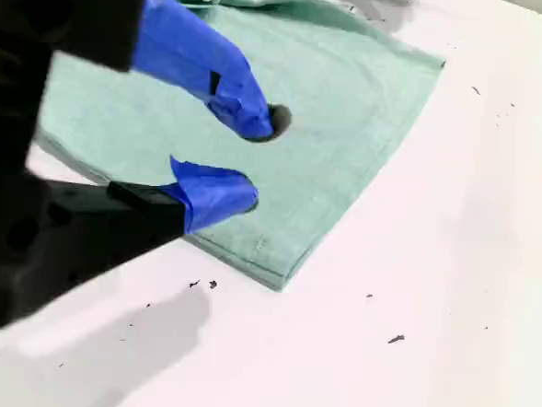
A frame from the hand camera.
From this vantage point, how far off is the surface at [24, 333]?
0.134 m, roughly.
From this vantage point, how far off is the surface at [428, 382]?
0.142 m, roughly.
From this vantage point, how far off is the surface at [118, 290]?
0.147 m, roughly.
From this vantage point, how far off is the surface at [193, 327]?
0.142 m, roughly.
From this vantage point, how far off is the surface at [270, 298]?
0.153 m, roughly.
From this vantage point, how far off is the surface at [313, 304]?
0.155 m, roughly.
